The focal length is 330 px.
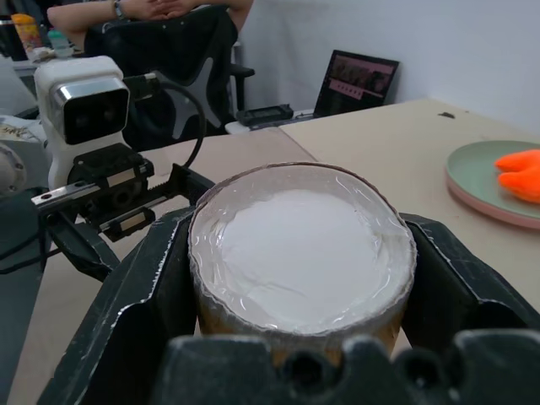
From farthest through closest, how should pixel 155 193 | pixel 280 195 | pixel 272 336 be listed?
pixel 155 193 → pixel 280 195 → pixel 272 336

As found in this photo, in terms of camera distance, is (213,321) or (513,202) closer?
(213,321)

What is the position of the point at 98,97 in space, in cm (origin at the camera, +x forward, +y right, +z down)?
(19.8, -10.1, -6.0)

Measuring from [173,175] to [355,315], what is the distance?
213mm

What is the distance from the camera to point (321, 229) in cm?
8.3

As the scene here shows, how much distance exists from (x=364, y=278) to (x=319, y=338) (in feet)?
0.06

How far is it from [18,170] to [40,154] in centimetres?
2.4

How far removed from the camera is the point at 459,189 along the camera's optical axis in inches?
16.68

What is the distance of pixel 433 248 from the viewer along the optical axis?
73 mm

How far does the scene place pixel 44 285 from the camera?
342 mm

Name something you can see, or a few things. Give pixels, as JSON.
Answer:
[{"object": "chair", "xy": [159, 43]}]

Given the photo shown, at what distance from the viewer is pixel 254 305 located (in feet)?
0.22

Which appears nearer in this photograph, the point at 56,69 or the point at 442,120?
the point at 56,69

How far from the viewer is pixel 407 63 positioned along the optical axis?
33.97 inches

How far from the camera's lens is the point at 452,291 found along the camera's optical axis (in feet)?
0.21

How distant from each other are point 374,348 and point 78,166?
222 millimetres

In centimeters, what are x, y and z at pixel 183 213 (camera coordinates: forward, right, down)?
(8.9, -2.2, 0.4)

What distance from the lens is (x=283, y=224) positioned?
8.3 cm
